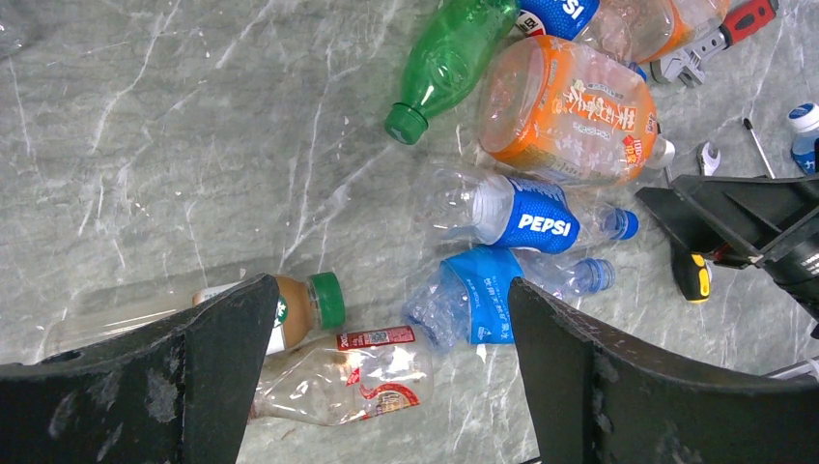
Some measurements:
Quick one: depth of the red-white label at (356, 340) (meters)?
0.292 meters.
Sideways move to line up with the red-white label at (356, 340), please. Report lengths in meters.
Left 0.030 meters.
